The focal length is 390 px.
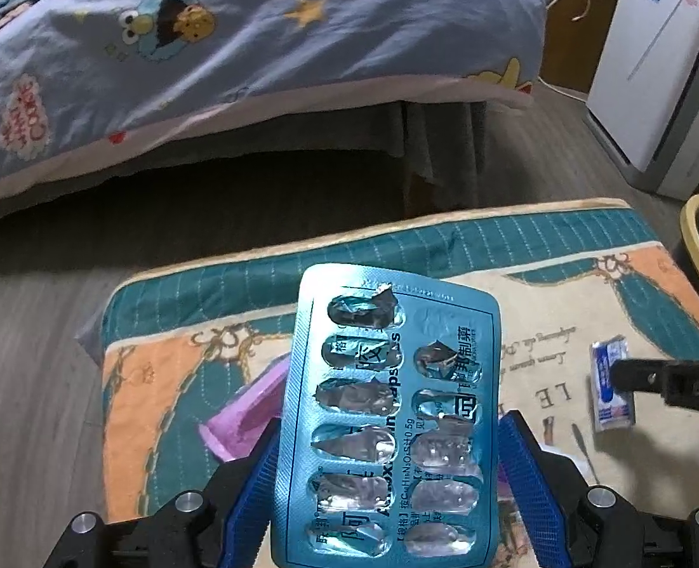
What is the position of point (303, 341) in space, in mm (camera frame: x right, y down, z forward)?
(-13, 16, 113)

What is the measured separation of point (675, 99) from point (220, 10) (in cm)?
89.4

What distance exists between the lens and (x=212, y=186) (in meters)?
0.757

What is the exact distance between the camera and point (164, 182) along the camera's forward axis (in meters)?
0.783

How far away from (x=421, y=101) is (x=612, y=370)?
1.178 ft

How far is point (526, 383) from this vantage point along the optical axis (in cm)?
23.2

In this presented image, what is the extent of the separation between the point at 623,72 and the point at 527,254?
0.902m

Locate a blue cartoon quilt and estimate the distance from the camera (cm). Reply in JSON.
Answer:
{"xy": [207, 33], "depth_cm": 40.4}

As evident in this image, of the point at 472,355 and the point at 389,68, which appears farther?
the point at 389,68

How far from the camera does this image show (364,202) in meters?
0.702

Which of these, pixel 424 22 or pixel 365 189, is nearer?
pixel 424 22

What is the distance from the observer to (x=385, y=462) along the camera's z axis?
0.320 feet

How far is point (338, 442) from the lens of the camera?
3.93 inches

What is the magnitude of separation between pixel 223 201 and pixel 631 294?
684 millimetres

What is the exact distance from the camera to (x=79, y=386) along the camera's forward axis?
48.9 centimetres

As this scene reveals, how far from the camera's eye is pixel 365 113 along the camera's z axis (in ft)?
1.586

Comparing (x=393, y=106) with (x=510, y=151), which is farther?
(x=510, y=151)

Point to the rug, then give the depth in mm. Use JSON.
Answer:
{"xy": [683, 477], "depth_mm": 171}

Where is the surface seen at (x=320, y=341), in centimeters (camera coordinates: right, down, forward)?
(-0.9, 1.7, 11.2)

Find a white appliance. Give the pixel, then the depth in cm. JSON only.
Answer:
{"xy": [677, 77], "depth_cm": 53.6}

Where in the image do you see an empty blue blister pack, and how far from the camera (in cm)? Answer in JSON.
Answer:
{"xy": [391, 426], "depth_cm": 10.3}
